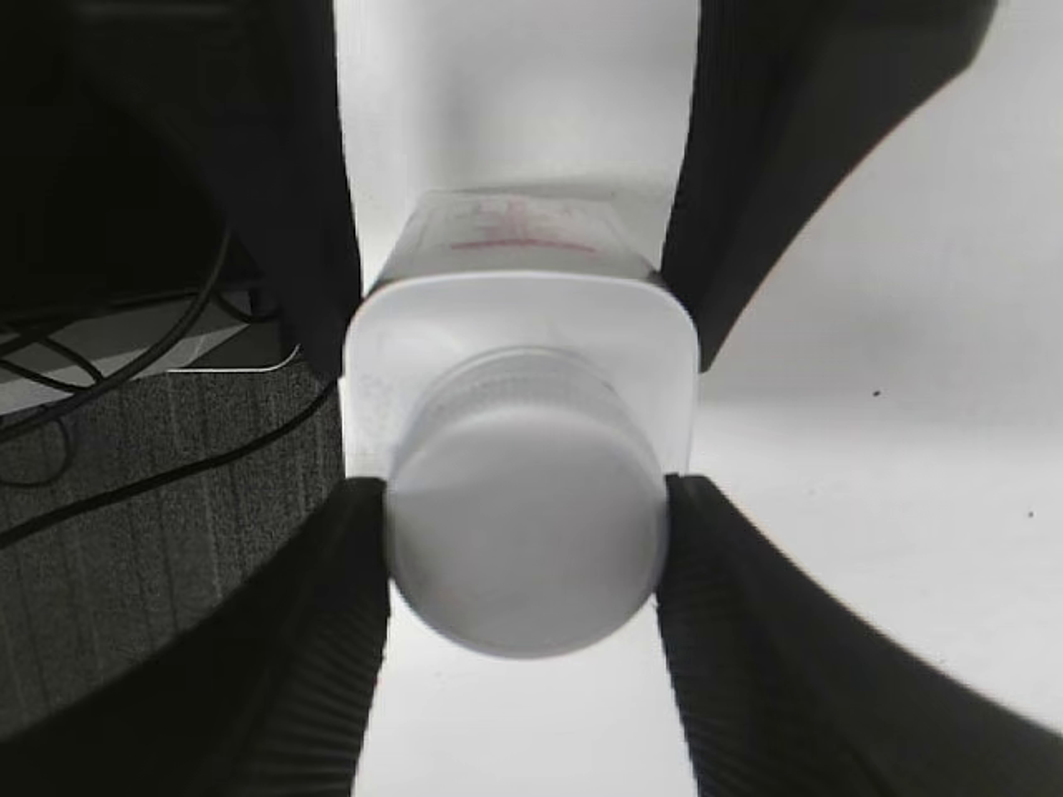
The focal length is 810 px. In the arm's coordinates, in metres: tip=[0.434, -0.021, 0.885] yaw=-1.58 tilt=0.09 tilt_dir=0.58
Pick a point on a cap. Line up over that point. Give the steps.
Cap: at (527, 542)
Where the gripper would land: (527, 539)
Error right in the image ≈ 0.000 m
Error up in the image ≈ 0.005 m
Image right, in the arm's axes = (cos(yaw), sin(yaw)) = (cos(-1.58), sin(-1.58)) = (-0.009, -1.000)
Image up, in the arm's axes = (-sin(yaw), cos(yaw)) = (1.000, -0.009)
Move = error right × image right + error up × image up = 0.000 × (-0.009, -1.000) + 0.005 × (1.000, -0.009) = (0.005, 0.000) m
Target = tip + move = (0.434, -0.021) + (0.005, 0.000) = (0.439, -0.021) m
Length of the move = √(0.005² + 0.000²) = 0.005 m
Lined up to begin with (within 0.02 m)? 0.005 < 0.02, so yes
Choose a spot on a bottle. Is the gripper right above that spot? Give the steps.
Bottle: at (524, 316)
Where the gripper would land: (527, 539)
Error right in the image ≈ -0.001 m
Error up in the image ≈ 0.029 m
Image right, in the arm's axes = (cos(yaw), sin(yaw)) = (cos(-1.58), sin(-1.58)) = (-0.009, -1.000)
Image up, in the arm's axes = (-sin(yaw), cos(yaw)) = (1.000, -0.009)
Move = error right × image right + error up × image up = -0.001 × (-0.009, -1.000) + 0.029 × (1.000, -0.009) = (0.029, 0.001) m
Target = tip + move = (0.434, -0.021) + (0.029, 0.001) = (0.463, -0.020) m
Length of the move = √(0.029² + 0.001²) = 0.029 m
Lined up (within 0.02 m)? 0.029 ≥ 0.02, so no
